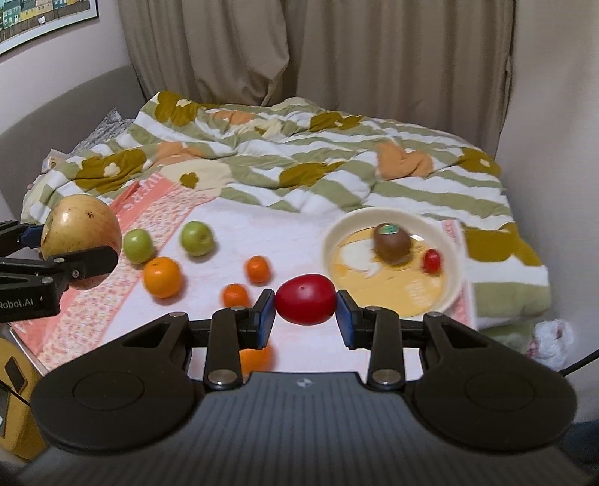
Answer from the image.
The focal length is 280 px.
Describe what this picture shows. A black gripper holds a shiny red fruit or tomato in front of a bed, where green and orange fruits and a cream bowl sit on a cloth, while another gripper at the left holds a pale yellowish fruit.
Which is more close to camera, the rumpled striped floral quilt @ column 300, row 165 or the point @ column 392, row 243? the point @ column 392, row 243
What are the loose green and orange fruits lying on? A white and pink cloth on a bed
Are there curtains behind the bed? Yes, curtains hang behind the bed.
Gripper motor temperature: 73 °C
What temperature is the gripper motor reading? 73 °C
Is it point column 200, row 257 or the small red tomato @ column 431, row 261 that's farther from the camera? point column 200, row 257
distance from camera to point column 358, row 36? approx. 1100 millimeters
